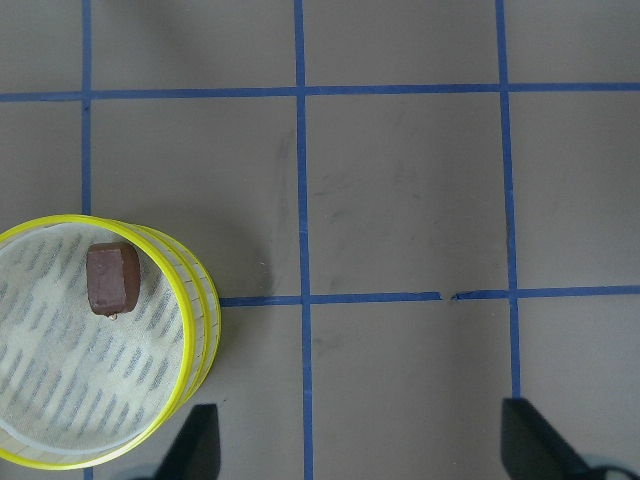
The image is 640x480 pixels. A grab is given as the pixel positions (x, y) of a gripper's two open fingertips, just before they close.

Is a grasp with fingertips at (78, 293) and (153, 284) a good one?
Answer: Yes

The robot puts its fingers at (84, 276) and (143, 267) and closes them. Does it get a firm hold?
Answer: Yes

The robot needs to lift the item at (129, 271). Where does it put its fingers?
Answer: [[83, 283], [146, 272]]

